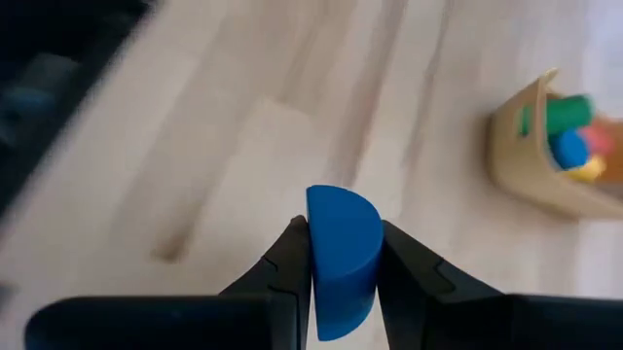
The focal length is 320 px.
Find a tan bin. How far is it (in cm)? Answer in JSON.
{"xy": [530, 165], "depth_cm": 24.1}
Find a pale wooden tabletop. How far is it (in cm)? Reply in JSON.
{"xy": [242, 136], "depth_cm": 22.1}
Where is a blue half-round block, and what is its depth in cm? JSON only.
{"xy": [343, 259], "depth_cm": 8.2}
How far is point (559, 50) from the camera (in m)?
0.37
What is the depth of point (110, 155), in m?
0.19
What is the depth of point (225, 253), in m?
0.20
